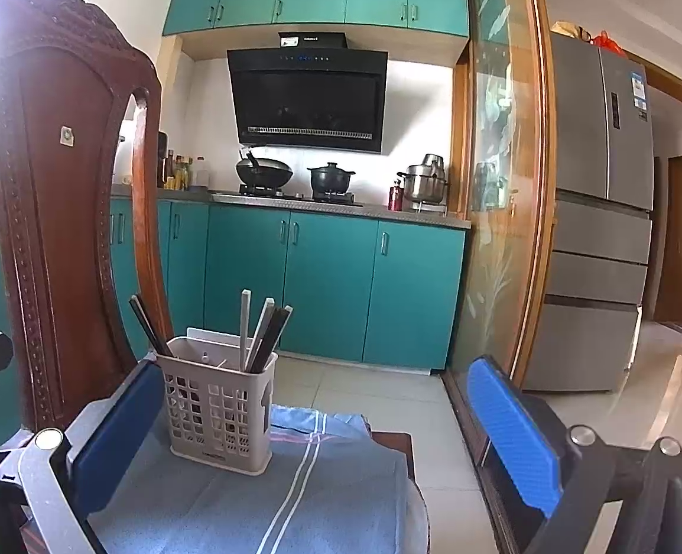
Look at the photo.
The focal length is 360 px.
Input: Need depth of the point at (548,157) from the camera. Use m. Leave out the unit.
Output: 0.86
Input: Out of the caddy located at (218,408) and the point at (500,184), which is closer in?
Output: caddy located at (218,408)
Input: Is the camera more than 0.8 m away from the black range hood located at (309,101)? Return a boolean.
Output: True
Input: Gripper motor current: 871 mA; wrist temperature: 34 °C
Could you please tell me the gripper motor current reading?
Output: 871 mA
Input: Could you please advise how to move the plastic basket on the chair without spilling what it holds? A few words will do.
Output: Keep it upright and lift gently.
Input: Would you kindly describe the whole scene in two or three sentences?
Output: This is a kitchen with teal cabinets, a black range hood, and pots on the stove and counter. In the foreground, a light plastic basket holding sticklike utensils sits on a blue cloth over a carved wooden chair. A tall grey refrigerator stands to the right, beyond a wood-framed glass panel.
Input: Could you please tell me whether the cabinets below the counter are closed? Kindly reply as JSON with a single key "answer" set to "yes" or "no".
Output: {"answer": "yes"}
